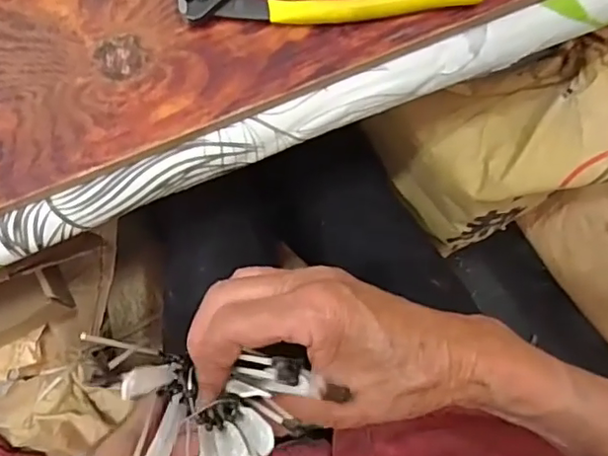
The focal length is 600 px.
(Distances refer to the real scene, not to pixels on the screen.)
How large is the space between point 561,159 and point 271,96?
26.4 centimetres

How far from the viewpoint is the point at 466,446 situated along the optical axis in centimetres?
40.4

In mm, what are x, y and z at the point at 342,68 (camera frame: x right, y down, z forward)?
(21, -90, 340)

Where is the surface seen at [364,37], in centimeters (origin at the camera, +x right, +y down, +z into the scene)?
(3.4, -10.9, 34.2)

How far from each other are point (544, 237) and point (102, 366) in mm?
642

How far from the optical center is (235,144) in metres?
0.355

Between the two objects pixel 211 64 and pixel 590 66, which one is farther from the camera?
pixel 590 66

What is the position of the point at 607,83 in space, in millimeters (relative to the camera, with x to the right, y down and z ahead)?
(228, -110, 470)

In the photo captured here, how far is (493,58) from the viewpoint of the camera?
370 millimetres

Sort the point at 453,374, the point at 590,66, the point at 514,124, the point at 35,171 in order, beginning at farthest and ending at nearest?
the point at 514,124 → the point at 590,66 → the point at 35,171 → the point at 453,374

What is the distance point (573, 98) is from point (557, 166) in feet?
0.174

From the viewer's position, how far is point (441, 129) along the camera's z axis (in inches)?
20.92

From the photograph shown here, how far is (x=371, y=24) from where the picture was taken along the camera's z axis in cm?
34.2

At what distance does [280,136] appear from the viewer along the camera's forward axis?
36.2cm

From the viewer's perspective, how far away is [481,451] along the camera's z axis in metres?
0.400

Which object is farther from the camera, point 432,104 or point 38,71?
point 432,104

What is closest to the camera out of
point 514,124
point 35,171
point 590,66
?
point 35,171

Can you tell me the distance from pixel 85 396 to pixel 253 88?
568 mm

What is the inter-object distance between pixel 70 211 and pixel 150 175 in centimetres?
5.4

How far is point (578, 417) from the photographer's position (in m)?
0.288

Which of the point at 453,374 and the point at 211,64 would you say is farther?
the point at 211,64

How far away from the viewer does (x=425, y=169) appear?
56.2 cm

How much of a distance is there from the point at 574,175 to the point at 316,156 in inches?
9.62
